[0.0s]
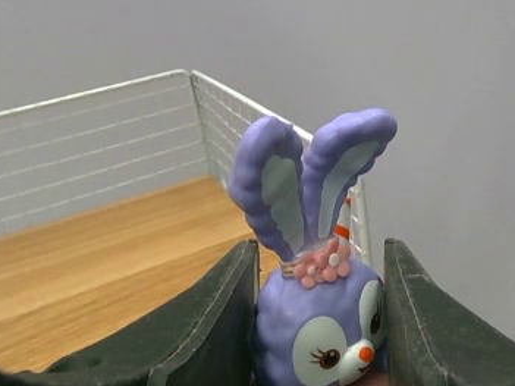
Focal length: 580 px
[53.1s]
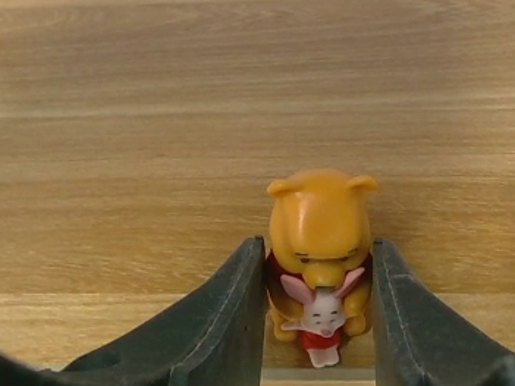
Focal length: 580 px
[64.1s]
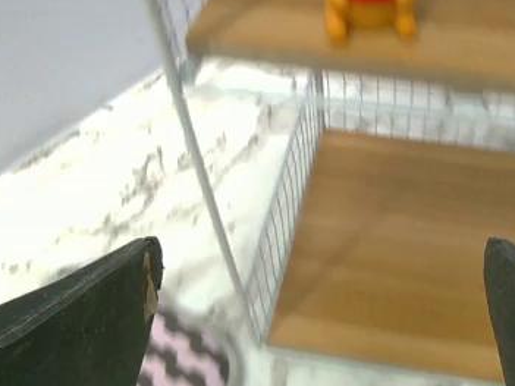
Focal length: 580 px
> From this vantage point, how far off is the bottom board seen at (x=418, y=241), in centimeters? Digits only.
40.6
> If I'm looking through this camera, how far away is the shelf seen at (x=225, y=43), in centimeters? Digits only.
19.6
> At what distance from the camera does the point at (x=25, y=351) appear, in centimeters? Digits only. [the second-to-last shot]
16.9
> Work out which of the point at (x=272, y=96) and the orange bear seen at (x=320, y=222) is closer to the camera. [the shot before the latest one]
orange bear seen at (x=320, y=222)
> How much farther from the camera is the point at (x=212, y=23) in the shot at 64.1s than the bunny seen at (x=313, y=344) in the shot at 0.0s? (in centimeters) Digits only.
8.6
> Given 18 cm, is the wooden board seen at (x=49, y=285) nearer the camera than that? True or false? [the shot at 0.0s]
False
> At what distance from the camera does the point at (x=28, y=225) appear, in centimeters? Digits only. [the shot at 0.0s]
36.3
